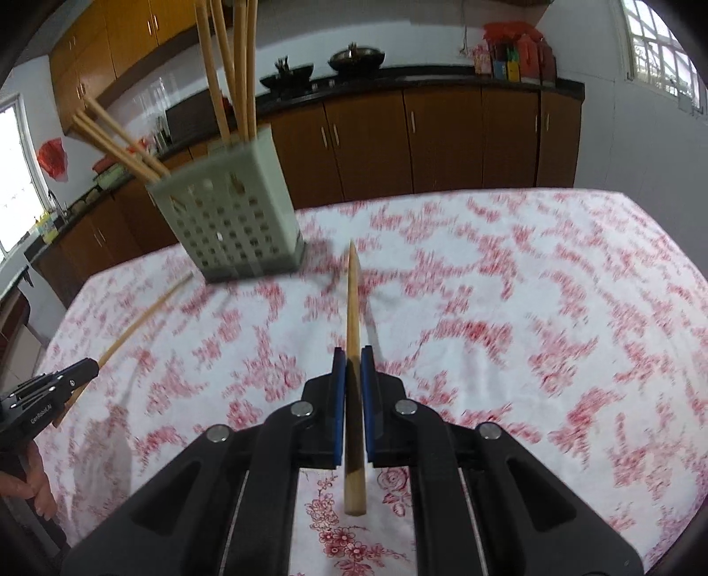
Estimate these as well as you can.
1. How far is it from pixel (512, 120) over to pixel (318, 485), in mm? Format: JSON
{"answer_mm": 1624}
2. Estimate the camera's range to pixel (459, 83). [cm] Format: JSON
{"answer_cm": 96}
